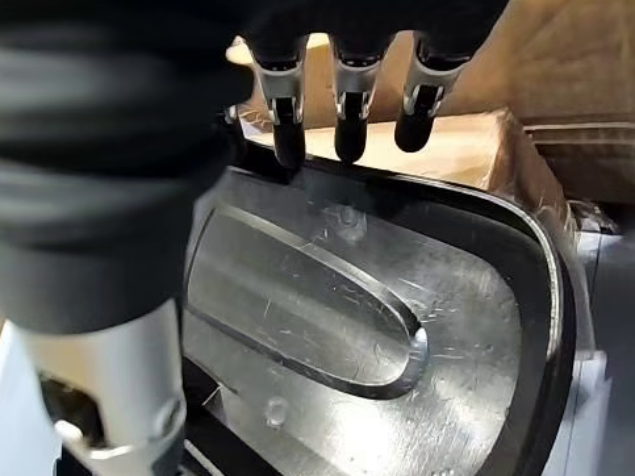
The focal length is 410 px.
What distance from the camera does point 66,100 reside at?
0.04 meters

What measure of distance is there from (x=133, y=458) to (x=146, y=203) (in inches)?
1.93

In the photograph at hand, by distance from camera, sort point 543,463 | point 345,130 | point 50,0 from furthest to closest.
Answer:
point 345,130, point 543,463, point 50,0

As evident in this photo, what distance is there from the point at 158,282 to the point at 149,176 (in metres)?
0.02

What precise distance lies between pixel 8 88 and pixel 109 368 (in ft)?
0.14

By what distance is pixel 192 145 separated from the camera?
5.8 cm

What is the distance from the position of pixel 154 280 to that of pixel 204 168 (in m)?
0.02

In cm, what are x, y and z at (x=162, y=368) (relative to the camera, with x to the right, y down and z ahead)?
(-2.6, 2.2, 7.1)

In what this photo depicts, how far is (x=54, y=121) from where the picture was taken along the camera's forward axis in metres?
0.05

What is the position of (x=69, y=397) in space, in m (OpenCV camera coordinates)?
(-0.038, 0.025, 0.066)

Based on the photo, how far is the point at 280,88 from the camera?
146mm

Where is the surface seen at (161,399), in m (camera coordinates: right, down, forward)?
(-0.027, 0.028, 0.073)

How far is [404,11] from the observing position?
3.17 inches

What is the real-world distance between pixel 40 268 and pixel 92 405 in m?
0.03

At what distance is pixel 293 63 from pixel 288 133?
0.142ft

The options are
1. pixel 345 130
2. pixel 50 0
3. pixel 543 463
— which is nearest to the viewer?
pixel 50 0

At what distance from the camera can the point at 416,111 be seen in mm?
157

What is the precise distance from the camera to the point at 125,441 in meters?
0.07

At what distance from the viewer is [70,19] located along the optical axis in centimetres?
4.3

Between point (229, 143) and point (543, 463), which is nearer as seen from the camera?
point (229, 143)

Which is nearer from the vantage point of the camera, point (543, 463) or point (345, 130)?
point (543, 463)

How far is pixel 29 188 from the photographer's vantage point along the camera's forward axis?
4.9cm
